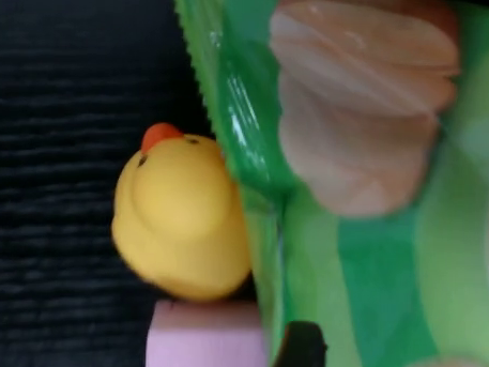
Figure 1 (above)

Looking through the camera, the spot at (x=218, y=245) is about 17.7 centimeters away.
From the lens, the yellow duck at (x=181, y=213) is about 17.2 centimeters away.
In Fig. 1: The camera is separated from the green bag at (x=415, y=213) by 14.7 centimeters.
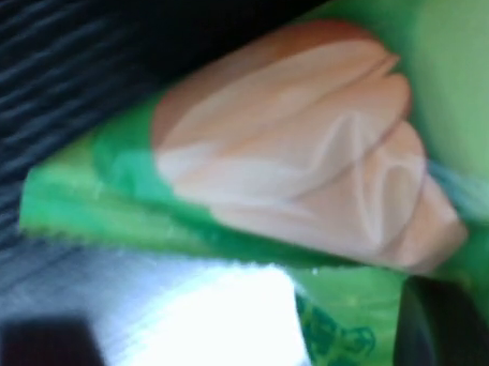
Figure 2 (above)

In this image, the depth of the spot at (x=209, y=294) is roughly 20.1 centimeters.
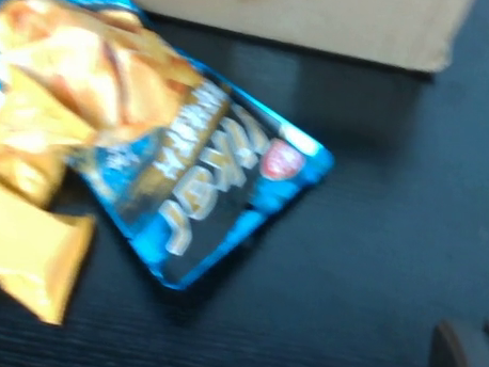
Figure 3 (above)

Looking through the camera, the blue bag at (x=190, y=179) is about 39.1 centimeters away.
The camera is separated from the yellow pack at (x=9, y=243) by 38.8 centimeters.
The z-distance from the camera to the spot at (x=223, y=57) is 48.8 centimeters.
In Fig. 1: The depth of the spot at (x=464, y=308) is 14.0 centimeters.
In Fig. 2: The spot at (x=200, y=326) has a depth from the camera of 20.4 centimeters.
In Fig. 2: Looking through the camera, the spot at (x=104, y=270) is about 18.9 centimeters away.
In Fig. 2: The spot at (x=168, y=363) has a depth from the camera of 20.4 centimeters.
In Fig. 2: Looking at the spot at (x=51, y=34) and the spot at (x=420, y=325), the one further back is the spot at (x=51, y=34).
